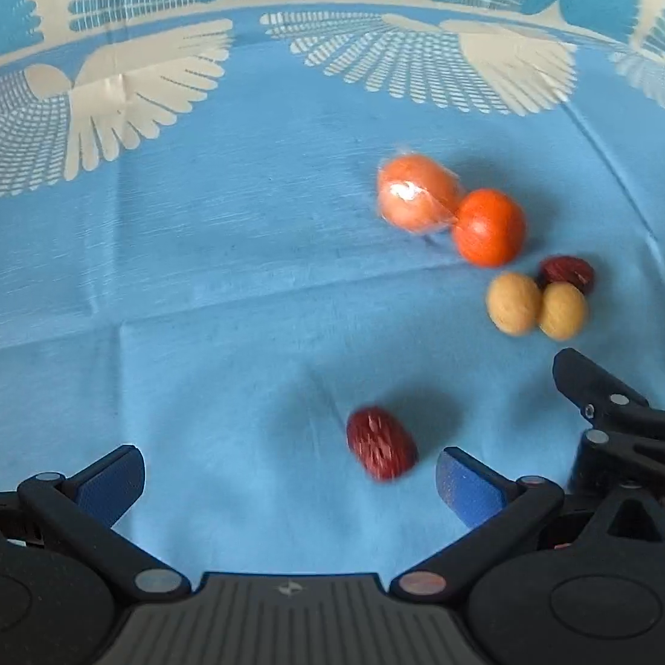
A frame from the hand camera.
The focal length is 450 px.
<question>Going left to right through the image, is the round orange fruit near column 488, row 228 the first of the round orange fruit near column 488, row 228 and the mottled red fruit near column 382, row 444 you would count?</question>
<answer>No</answer>
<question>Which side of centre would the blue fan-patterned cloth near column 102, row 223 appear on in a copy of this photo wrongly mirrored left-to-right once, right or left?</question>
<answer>Right</answer>
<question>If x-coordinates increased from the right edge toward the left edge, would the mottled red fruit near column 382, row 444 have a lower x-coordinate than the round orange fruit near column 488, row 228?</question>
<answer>No</answer>
